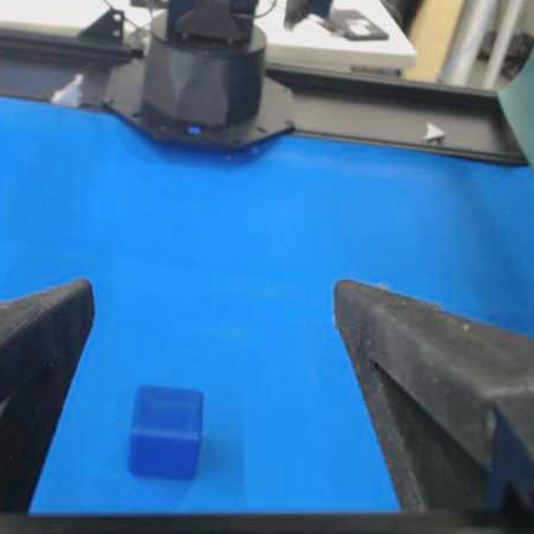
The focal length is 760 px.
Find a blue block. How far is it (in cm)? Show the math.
Location: (166, 431)
Edge pixels: (162, 478), (170, 388)
Span in the image = sqrt((170 - 162)^2 + (478 - 388)^2) = 90 px
True span ≈ 5.3 cm
Depth = focal length * true span / span in the image = 760 * 5.3 / 90 = 44.8 cm
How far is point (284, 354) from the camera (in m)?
0.553
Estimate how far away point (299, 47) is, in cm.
113.5
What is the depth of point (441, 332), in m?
0.117
